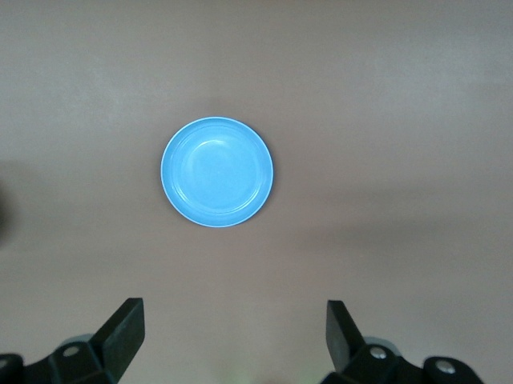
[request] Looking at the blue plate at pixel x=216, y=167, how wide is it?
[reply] Roughly 199 mm
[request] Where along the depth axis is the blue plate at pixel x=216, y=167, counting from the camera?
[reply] Roughly 566 mm
